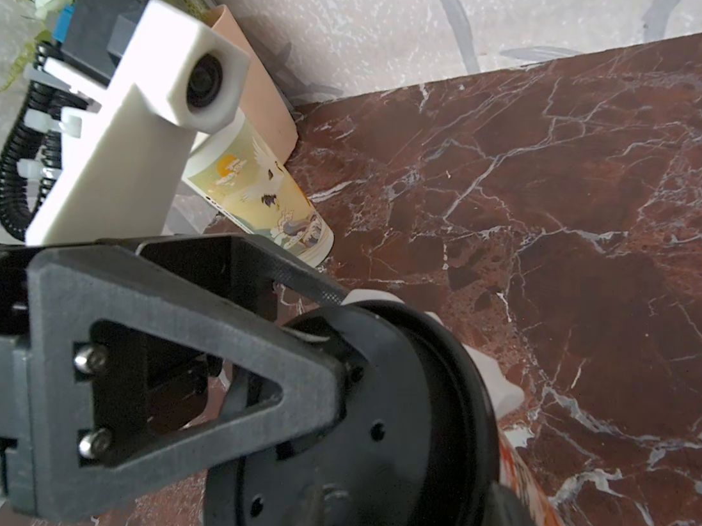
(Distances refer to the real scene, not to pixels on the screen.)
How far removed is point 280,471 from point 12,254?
0.089m

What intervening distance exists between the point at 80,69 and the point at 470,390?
0.154 m

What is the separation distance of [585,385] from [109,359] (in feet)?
0.817

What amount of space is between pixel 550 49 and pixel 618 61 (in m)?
0.093

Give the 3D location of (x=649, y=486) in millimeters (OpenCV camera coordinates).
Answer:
(155, 108, 207)

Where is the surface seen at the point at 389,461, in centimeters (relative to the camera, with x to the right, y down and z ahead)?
(0.9, 4.3, 9.9)

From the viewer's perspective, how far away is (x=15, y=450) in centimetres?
12.5

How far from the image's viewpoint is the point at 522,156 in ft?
1.279

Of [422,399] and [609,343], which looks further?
[609,343]

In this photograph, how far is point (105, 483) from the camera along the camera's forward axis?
0.394 feet

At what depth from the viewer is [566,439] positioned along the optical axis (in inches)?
9.51

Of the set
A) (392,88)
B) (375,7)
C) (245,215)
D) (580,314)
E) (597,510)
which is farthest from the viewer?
(392,88)

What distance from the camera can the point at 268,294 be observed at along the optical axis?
0.645 feet

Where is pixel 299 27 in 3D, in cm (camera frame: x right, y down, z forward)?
(-7.2, -32.6, 65.0)

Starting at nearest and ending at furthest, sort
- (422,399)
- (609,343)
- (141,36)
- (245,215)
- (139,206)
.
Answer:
(422,399)
(141,36)
(139,206)
(609,343)
(245,215)

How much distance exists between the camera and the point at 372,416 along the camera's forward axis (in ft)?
0.349

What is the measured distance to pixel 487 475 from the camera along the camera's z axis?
96mm

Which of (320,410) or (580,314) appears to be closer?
(320,410)

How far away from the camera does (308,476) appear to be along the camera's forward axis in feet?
0.370

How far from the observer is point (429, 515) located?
0.305 ft

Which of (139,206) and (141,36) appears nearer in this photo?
(141,36)

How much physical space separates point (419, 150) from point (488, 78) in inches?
4.61

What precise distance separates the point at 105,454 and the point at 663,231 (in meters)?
0.325
